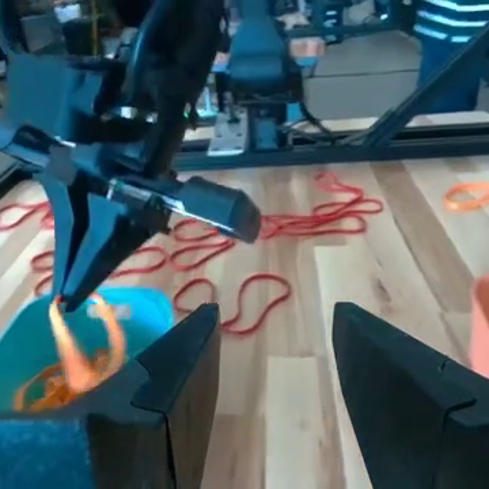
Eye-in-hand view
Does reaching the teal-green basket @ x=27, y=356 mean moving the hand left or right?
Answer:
Left, no doubt.
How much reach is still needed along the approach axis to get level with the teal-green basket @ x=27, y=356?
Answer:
Looks like 14.8 cm.
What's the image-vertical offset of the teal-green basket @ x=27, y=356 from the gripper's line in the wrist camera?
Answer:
About 10.9 cm down.
